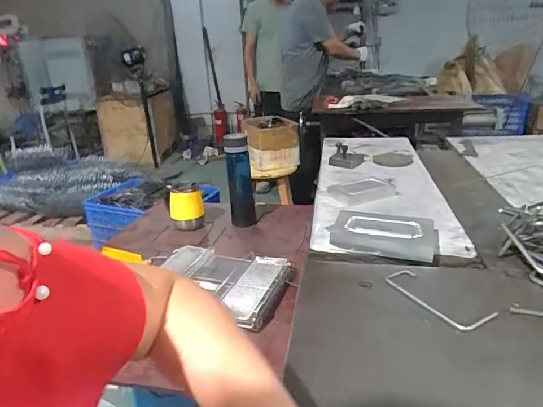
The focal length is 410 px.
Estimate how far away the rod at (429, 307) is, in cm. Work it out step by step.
Edges: (384, 277), (485, 324)
Physical size ≈ 12.9 cm
Apparent size = √((485 − 384)² + (324 − 277)²) = 111 px
Depth = focal length × physical size ÷ apparent size = 410 × 12.9 ÷ 111 = 47.6 cm
